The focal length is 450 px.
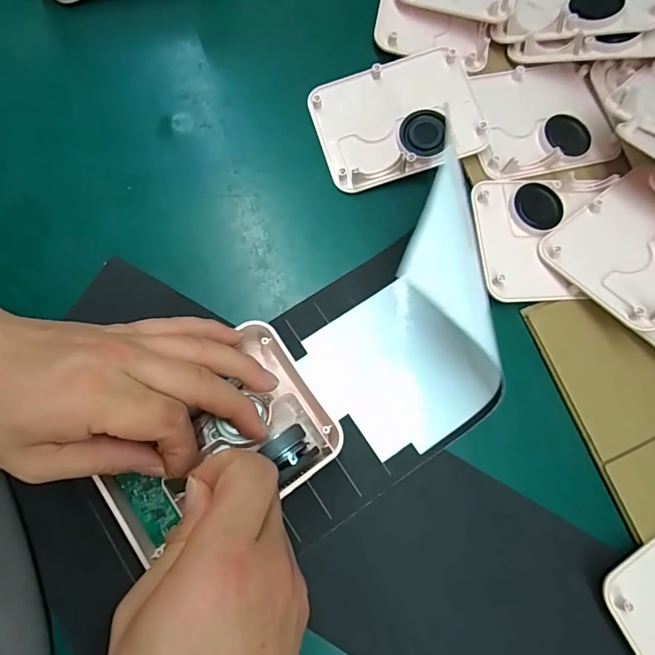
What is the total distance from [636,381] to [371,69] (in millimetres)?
311

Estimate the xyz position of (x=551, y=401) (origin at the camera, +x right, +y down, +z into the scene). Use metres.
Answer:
(0.159, 0.052, 0.318)

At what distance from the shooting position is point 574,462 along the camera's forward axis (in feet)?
1.001

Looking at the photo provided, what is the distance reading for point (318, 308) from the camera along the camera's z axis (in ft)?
1.071

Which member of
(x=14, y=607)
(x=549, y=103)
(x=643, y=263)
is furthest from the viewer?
(x=549, y=103)

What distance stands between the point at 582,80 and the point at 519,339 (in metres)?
0.242

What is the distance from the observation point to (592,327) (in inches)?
12.95

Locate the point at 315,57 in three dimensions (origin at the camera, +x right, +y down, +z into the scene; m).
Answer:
(-0.010, -0.219, 0.362)

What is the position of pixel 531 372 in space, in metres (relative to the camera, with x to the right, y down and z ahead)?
(0.148, 0.033, 0.323)

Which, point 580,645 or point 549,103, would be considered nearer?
point 580,645

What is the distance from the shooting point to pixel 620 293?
31.1cm

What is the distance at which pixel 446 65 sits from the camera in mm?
358

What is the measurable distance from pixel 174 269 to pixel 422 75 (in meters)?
0.248

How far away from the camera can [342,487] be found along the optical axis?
297 mm

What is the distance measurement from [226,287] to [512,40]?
0.312 meters

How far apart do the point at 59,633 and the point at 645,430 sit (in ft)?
1.346

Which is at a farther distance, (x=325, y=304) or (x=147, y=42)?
(x=147, y=42)

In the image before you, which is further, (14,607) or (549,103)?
(549,103)

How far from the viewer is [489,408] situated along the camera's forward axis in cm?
28.6

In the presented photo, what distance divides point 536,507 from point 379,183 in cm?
25.7

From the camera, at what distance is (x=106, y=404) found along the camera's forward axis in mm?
197

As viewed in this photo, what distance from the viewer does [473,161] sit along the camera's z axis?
34.8 cm

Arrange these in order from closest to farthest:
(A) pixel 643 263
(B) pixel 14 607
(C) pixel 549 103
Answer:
(B) pixel 14 607 < (A) pixel 643 263 < (C) pixel 549 103
